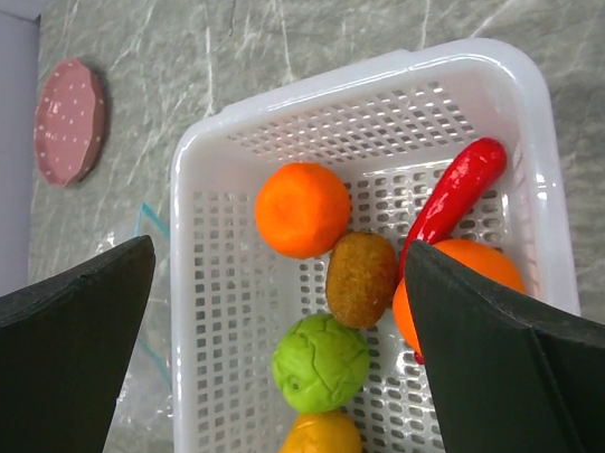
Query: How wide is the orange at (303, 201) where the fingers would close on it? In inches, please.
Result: It's about 2.9 inches across.
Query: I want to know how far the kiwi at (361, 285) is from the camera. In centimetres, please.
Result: Its depth is about 29.5 centimetres.
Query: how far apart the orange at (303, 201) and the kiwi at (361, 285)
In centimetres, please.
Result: I get 7.2 centimetres.
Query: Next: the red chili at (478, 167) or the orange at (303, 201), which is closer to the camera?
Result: That would be the red chili.
